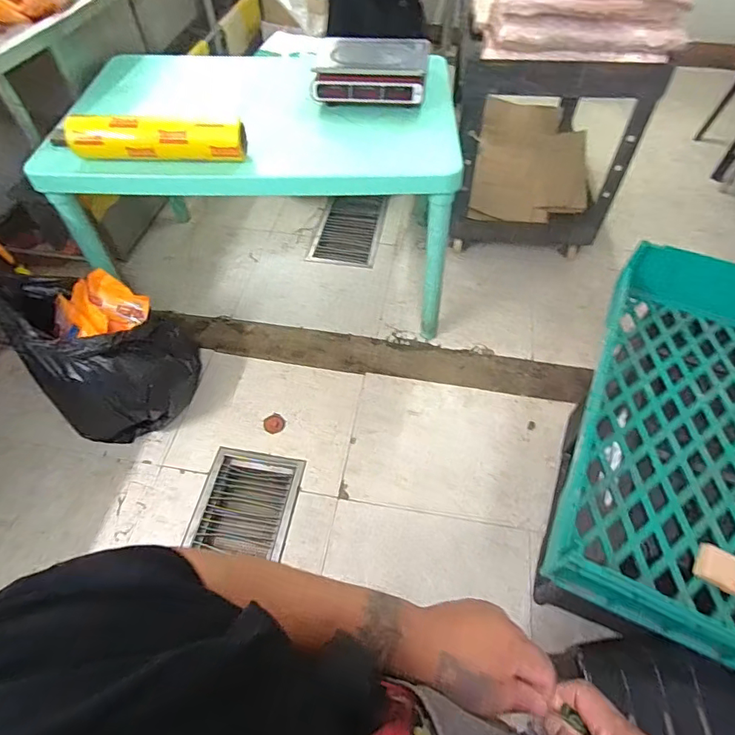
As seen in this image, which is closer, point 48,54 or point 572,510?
point 572,510

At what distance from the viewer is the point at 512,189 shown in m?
1.91

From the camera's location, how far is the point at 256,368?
1.73 metres

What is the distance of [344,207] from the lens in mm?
2284

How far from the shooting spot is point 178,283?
1.96 metres

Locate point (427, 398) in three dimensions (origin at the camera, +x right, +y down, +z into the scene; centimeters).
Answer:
(21.9, 11.1, 168.3)

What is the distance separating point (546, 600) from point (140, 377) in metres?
1.31

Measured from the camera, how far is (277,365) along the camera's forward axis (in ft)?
5.74

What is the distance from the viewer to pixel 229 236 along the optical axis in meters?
2.18

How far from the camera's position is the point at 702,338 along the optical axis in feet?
3.35

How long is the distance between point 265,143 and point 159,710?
1.86 meters

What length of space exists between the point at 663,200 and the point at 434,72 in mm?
1190

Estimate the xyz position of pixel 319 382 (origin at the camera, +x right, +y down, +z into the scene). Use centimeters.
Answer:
(-17.6, 5.2, 170.8)

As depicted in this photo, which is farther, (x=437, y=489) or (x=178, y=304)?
(x=178, y=304)

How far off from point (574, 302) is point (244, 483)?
1441 mm

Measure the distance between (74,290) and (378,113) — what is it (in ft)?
3.63

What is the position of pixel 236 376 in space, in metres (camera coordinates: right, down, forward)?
(-0.482, 0.032, 1.704)

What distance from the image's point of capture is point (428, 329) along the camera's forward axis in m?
1.71

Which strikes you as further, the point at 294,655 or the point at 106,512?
the point at 106,512

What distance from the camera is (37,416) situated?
1.52 m

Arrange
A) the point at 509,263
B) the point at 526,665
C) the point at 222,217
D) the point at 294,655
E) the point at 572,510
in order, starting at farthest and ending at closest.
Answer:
the point at 222,217
the point at 509,263
the point at 572,510
the point at 526,665
the point at 294,655

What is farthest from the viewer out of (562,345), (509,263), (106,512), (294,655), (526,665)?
(509,263)

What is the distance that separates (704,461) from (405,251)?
1.47m
